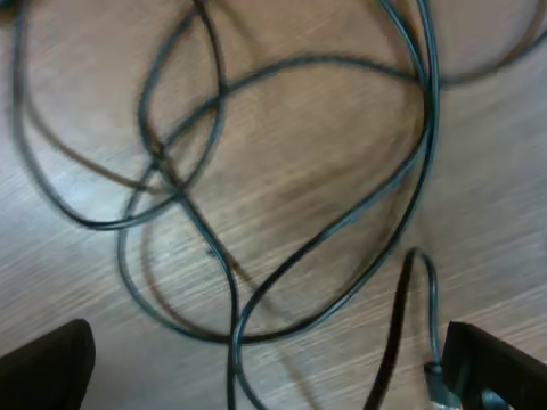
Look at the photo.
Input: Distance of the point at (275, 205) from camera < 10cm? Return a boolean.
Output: False
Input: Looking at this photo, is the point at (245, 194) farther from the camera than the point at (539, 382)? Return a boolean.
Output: True
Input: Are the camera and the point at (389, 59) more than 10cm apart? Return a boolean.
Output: True
